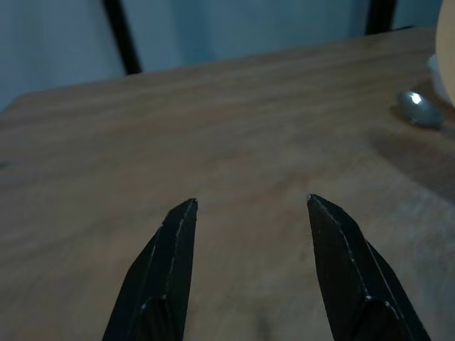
Operator: Looking at this photo, what's the depth of the shiny silver spoon located at (422, 114), in inches?
Robot: 12.6 inches
Operator: Could you tell me how long the shiny silver spoon located at (422, 114) is in the real world, in inches?
Robot: 2.2 inches
